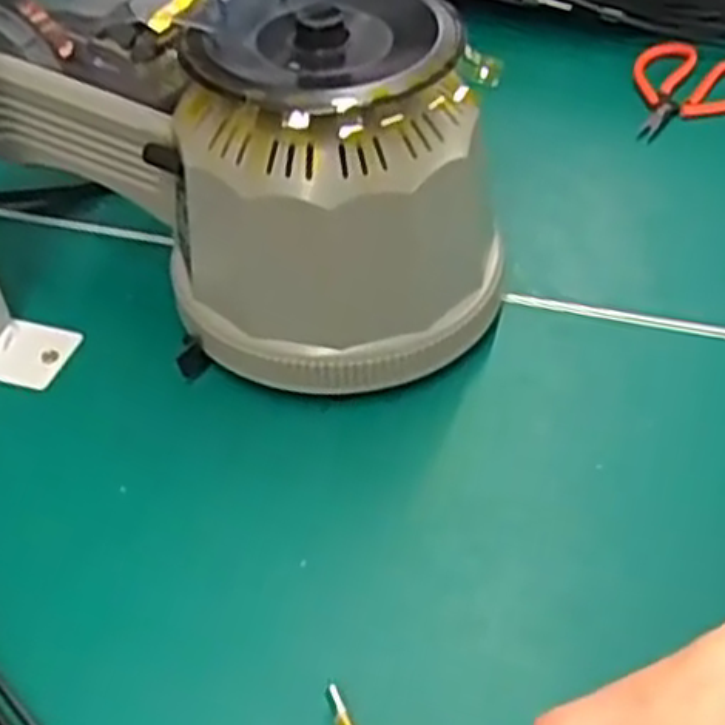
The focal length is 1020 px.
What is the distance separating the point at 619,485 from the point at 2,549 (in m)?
0.262

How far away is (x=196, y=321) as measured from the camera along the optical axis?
1.607 feet

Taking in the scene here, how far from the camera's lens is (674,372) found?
485mm

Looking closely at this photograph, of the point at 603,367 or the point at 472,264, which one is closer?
the point at 603,367

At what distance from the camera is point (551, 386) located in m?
0.482

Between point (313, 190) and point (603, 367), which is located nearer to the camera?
point (313, 190)

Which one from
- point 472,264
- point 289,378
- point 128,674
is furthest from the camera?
point 472,264

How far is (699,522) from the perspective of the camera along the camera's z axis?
43.9 centimetres

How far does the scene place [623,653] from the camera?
39.6 centimetres

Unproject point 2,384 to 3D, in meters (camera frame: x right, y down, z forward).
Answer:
(-0.169, 0.012, 0.506)

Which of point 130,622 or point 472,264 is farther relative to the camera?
point 472,264

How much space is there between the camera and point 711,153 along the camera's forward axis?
2.095 feet

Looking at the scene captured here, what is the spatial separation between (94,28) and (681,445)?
0.352m

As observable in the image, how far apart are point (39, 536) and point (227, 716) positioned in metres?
0.118

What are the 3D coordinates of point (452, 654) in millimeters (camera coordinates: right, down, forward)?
(36, 115, 396)

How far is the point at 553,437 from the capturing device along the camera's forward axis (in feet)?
1.512

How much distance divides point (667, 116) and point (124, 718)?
1.600 feet

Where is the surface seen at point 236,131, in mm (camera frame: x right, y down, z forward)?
(-49, -92, 422)

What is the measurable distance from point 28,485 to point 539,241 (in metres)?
0.291

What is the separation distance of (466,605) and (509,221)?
242 mm

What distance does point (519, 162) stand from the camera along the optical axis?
603 millimetres

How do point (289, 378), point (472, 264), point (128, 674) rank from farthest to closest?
point (472, 264) → point (289, 378) → point (128, 674)

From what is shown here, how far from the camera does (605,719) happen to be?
10.83 inches
